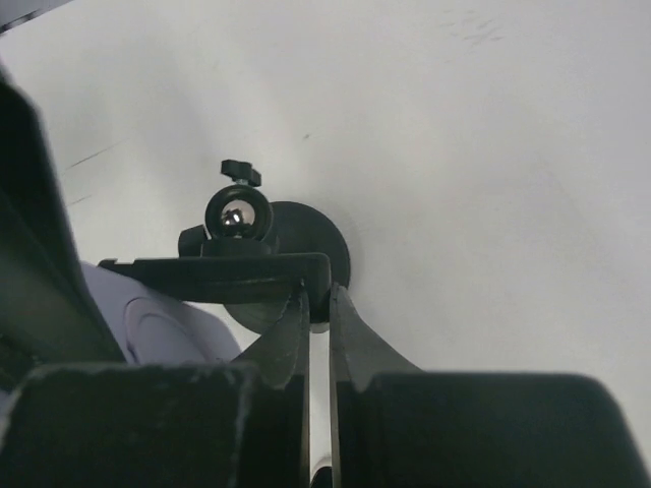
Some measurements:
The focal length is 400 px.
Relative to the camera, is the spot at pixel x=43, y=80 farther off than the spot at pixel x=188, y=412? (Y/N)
Y
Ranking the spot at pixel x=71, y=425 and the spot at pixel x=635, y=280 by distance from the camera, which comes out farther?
The spot at pixel x=635, y=280
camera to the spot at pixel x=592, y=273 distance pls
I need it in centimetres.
Approx. 31.1 cm
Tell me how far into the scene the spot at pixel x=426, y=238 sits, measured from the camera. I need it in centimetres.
Approx. 33.3 cm
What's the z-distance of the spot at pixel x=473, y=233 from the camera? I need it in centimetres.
Approx. 33.0 cm
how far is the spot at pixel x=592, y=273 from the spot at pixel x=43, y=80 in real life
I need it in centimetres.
Approx. 56.7 cm
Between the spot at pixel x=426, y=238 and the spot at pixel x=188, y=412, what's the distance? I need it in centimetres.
Approx. 31.7 cm
